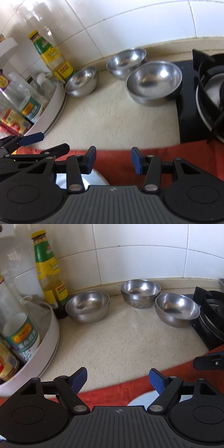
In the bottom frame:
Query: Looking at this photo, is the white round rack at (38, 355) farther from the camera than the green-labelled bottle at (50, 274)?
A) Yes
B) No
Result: B)
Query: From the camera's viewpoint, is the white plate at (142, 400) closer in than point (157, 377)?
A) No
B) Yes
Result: A)
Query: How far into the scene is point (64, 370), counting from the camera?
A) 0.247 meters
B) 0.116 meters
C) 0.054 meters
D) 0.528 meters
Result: A)
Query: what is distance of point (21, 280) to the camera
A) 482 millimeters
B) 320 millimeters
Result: B)
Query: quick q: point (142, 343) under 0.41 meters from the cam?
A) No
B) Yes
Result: B)
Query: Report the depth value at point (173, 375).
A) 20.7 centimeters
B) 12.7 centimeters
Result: A)
